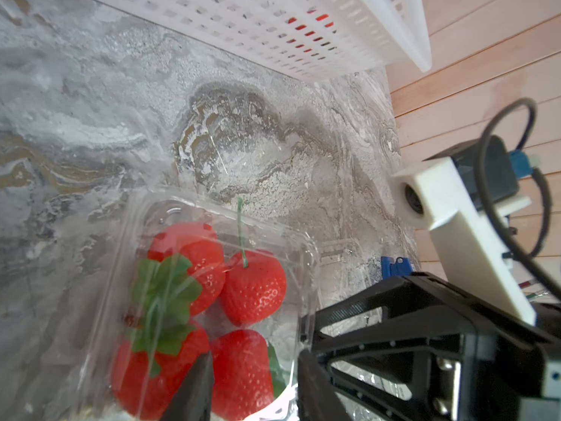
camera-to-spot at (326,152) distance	29.5 cm
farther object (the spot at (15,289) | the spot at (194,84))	the spot at (194,84)
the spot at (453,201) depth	13.1 cm
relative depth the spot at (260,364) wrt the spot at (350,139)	-23.4 cm
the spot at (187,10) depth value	13.3 cm
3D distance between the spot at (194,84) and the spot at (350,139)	24.2 cm
